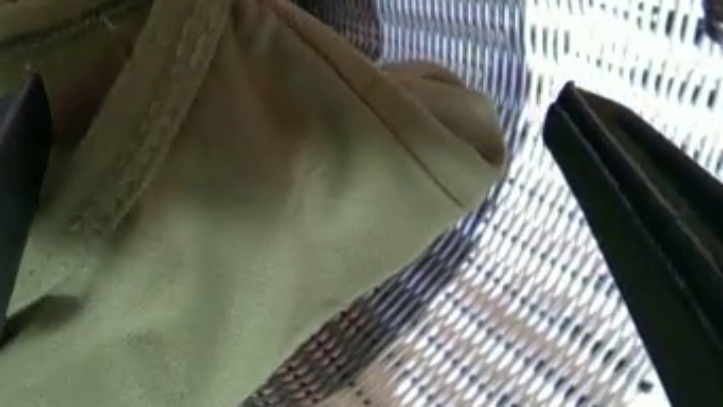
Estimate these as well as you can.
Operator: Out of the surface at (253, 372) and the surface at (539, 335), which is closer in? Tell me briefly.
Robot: The surface at (253, 372), I think.
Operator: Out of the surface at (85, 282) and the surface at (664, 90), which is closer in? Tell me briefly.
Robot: The surface at (85, 282), I think.
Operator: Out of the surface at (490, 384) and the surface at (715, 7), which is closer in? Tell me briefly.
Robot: The surface at (715, 7), I think.
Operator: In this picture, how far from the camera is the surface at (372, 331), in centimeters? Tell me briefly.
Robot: I'd say 53.8 cm.
